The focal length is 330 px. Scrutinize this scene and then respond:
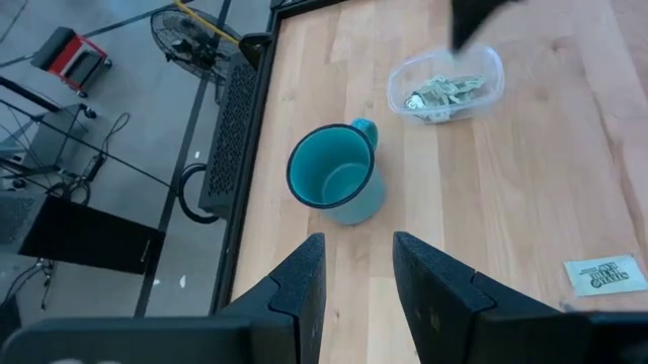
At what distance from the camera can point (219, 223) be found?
1608 mm

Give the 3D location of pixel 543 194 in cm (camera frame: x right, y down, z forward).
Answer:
(25.6, 1.1, 38.4)

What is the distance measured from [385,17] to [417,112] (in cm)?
25.2

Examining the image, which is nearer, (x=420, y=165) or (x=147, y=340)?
(x=147, y=340)

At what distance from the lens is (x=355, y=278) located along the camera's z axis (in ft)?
1.39

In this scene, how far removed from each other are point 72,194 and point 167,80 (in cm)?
100.2

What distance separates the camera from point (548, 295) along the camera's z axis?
13.48 inches

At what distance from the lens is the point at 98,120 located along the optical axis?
96.42 inches

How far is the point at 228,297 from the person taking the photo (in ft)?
1.55

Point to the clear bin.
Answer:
(446, 83)

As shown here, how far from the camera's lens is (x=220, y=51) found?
1788mm

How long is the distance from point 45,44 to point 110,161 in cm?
124.4

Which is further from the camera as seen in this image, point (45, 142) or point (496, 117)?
point (45, 142)

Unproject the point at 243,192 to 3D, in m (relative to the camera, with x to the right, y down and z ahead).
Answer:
(-0.137, 0.012, 0.538)

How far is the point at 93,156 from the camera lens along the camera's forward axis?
2.23m

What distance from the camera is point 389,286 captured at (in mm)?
405

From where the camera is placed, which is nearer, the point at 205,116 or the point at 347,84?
the point at 347,84

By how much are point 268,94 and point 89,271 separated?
1813 mm
